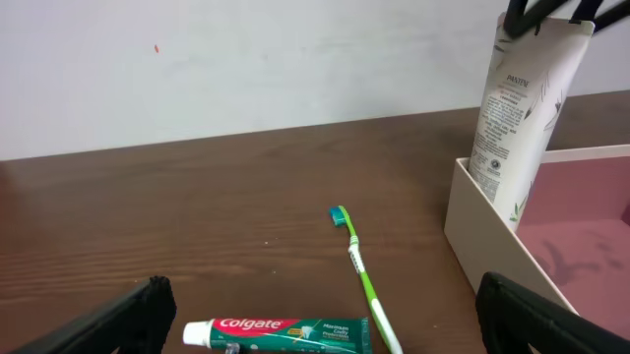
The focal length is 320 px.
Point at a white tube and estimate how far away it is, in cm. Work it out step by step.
Position in the image: (535, 63)
Opposite edges: (483, 99), (554, 126)
Size in pixels = √((554 - 483)² + (126 - 99)²) = 76 px
Actual size ≈ 5.3 cm
Distance from the camera = focal length · actual size / size in pixels = 320 · 5.3 / 76 = 22.3 cm
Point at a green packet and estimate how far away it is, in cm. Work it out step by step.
Position in the image: (313, 334)
Opposite edges: (183, 335), (369, 335)
Size in pixels = 369 - 183 = 186 px
Actual size ≈ 14.9 cm
Distance from the camera = focal length · actual size / size in pixels = 320 · 14.9 / 186 = 25.6 cm
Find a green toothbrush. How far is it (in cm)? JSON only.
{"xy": [340, 215], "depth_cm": 37.5}
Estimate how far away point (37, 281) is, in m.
0.337
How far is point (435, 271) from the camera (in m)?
0.307
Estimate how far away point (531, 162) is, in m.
0.230
